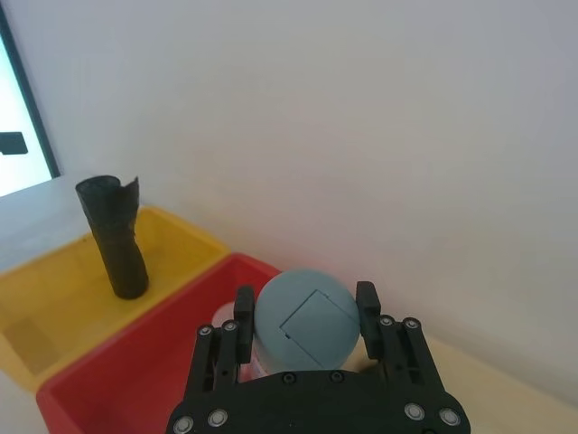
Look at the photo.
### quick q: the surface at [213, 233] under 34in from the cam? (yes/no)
Yes

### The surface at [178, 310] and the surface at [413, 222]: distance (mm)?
Roughly 252mm in a straight line.

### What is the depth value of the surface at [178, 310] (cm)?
Close to 36.8cm.

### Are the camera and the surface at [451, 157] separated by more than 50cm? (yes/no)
No

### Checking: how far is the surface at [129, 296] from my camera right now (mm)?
Roughly 450mm from the viewpoint.

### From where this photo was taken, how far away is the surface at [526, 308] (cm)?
29.3cm from the camera.

